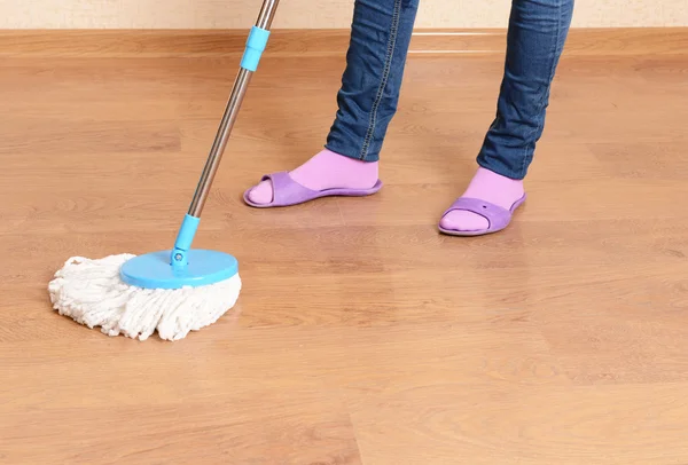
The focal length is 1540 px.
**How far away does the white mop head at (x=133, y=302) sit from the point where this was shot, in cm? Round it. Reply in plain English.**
From where the picture was taken, the white mop head at (x=133, y=302) is about 224 centimetres away.

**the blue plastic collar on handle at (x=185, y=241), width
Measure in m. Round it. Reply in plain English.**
The blue plastic collar on handle at (x=185, y=241) measures 0.02 metres across.

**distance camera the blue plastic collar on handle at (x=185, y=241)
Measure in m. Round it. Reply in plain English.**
The z-distance from the camera to the blue plastic collar on handle at (x=185, y=241) is 2.29 metres.

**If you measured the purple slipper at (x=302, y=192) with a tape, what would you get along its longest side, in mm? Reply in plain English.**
The actual length of the purple slipper at (x=302, y=192) is close to 242 millimetres.

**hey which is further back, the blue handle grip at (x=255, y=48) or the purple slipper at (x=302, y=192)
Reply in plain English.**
Of the blue handle grip at (x=255, y=48) and the purple slipper at (x=302, y=192), the one sitting further away is the purple slipper.

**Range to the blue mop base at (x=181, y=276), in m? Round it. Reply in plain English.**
The z-distance from the camera to the blue mop base at (x=181, y=276) is 2.27 metres.

